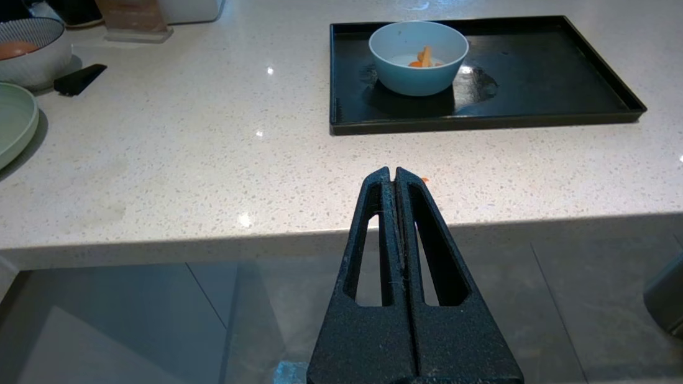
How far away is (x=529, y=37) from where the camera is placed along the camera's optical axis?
0.598 m

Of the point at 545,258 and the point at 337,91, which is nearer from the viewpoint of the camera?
the point at 337,91

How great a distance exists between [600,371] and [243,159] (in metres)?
1.107

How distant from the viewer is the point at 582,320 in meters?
1.122

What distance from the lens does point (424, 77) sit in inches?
18.47

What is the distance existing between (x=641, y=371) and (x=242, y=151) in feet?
3.870

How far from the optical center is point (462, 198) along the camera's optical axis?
1.289ft

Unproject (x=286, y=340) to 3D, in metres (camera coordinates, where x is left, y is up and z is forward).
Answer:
(0.156, -0.417, 1.131)

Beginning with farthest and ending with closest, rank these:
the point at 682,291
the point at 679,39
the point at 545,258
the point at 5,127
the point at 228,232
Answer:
the point at 545,258, the point at 682,291, the point at 679,39, the point at 5,127, the point at 228,232

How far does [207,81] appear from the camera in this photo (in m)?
0.556

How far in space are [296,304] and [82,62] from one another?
830 millimetres

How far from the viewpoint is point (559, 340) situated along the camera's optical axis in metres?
1.089

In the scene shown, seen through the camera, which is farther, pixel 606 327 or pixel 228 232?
pixel 606 327

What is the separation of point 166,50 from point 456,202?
1.609ft

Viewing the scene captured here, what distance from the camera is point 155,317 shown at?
0.640m

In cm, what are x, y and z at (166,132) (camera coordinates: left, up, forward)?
(20.6, 7.0, 48.5)

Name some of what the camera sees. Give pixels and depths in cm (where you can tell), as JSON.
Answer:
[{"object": "light-blue dish", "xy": [419, 58]}, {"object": "black tray", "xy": [550, 79], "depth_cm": 52.1}]

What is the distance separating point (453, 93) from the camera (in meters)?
0.507
